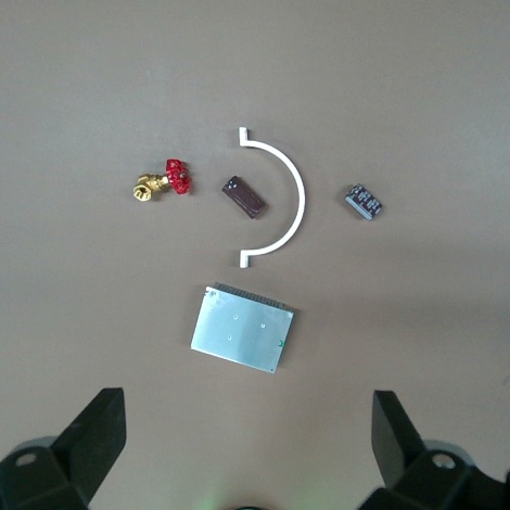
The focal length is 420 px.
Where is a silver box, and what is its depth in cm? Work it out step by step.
Pixel: (243, 326)
Endpoints: (199, 314), (284, 340)
Apparent span = sqrt((284 - 199)**2 + (340 - 314)**2) = 89 px
Real span ~ 12.9 cm
Distance = focal length * real span / apparent span = 420 * 12.9 / 89 = 60.9 cm
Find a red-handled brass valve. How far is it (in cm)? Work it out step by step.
Pixel: (176, 178)
Endpoints: (137, 184), (188, 174)
Apparent span = sqrt((188 - 137)**2 + (184 - 174)**2) = 52 px
Real span ~ 7.3 cm
Distance = focal length * real span / apparent span = 420 * 7.3 / 52 = 59.0 cm
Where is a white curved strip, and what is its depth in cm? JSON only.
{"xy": [245, 143], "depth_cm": 58.4}
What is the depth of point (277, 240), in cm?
62.4
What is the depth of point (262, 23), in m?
0.575
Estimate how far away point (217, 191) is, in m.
0.617
